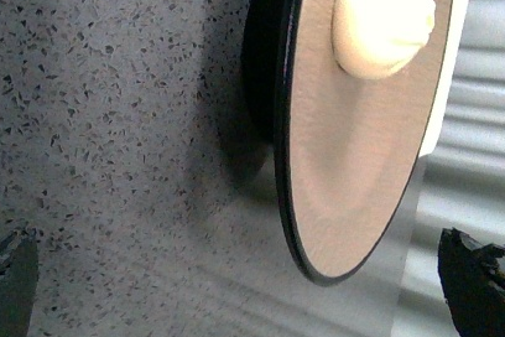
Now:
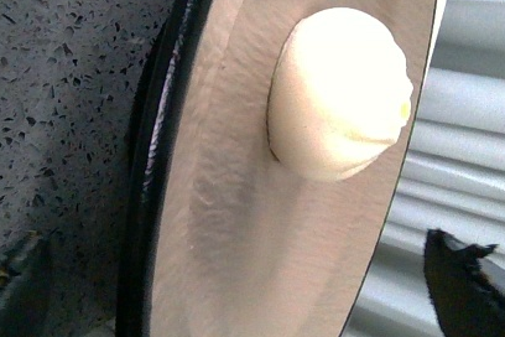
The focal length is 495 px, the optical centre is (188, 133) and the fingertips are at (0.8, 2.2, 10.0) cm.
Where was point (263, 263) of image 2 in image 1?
[337, 144]
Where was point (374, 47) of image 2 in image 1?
out of view
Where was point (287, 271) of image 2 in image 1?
[353, 155]
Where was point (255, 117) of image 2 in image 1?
[324, 35]
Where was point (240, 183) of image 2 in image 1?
[317, 82]
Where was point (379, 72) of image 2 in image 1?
out of view
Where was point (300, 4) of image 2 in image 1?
out of view
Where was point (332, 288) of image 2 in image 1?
[389, 170]
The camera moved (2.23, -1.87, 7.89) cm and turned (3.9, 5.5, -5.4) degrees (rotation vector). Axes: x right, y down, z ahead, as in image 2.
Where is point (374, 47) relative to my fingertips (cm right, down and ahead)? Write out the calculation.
In image 1: out of view, so can't triangulate
Estimated depth ~ 15.2 cm
Right of the camera = (x - centre x) * depth / focal length = (374 - 188) * 15.2 / 495 = 5.7 cm
Down from the camera = (y - centre y) * depth / focal length = (47 - 133) * 15.2 / 495 = -2.6 cm
Offset = (right, down, depth) - fingertips = (5.7, -2.6, 15.2) - (0.8, 2.2, 10.0) = (4.9, -4.8, 5.2) cm
Between the fingers? no
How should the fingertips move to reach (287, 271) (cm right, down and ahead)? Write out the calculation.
In image 1: (353, 155)
Lens distortion: small
With the camera's turn undone = (353, 155) rotated by (-3.9, -5.5, 5.4) degrees = (298, 201)
Shift in y = 201 - 271 = -70 px
Pixels from centre = 201 - 133 = 68 px
Depth = (focal length * move down - pixels from centre * move ahead) / shift = (495 * (-1.87) - 68 * 7.89) / (-70) = (-925.65 - 536.52) / (-70) = -1462.17 / (-70) = 20.9 cm
Right of the camera = (x - centre x) * depth / focal length = (287 - 188) * 20.9 / 495 = 4.2 cm
Down from the camera = (y - centre y) * depth / focal length = (271 - 133) * 20.9 / 495 = 5.8 cm
Offset = (right, down, depth) - fingertips = (4.2, 5.8, 20.9) - (0.8, 2.2, 10.0) = (3.4, 3.6, 10.9) cm
Between the fingers? no
